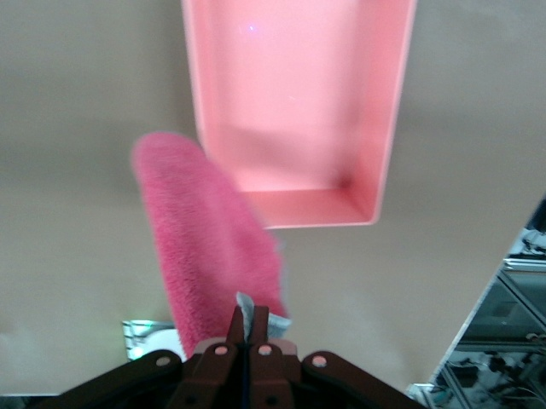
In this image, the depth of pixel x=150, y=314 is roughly 67.9 cm.
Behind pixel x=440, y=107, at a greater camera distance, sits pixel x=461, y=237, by 12.9 cm.
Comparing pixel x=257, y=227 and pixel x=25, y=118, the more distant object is pixel x=25, y=118.
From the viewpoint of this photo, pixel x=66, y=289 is 63.1 cm away.
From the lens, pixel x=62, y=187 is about 52.7 cm away.
